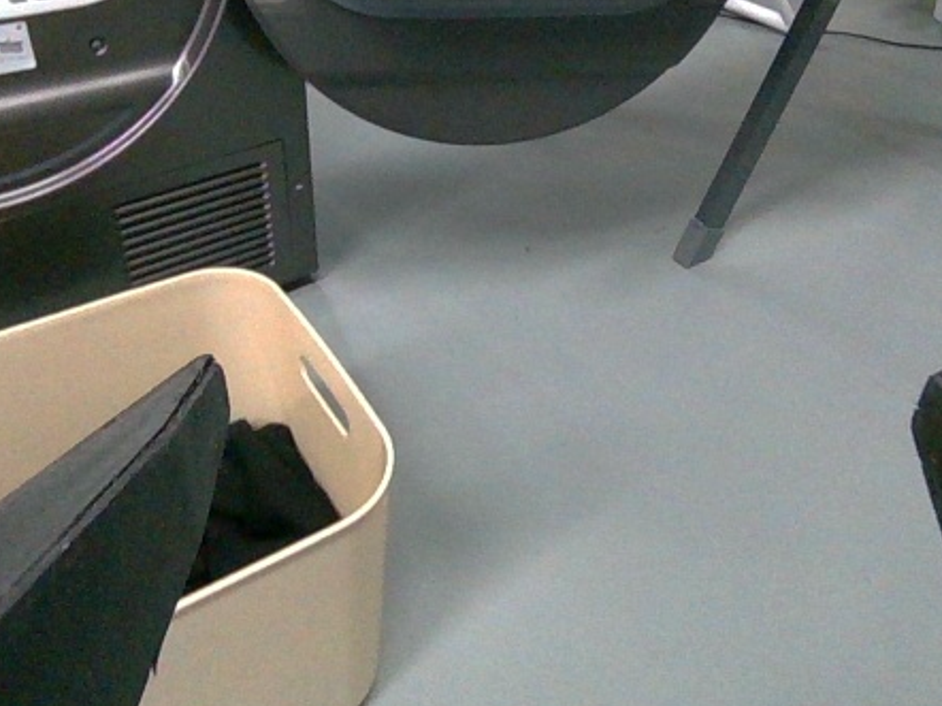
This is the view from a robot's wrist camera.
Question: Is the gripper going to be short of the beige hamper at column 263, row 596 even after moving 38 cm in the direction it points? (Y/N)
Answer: N

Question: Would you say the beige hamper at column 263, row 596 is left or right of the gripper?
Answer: left

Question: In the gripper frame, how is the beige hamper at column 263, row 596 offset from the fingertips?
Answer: left by 12.1 cm, then down by 30.3 cm, then forward by 20.2 cm

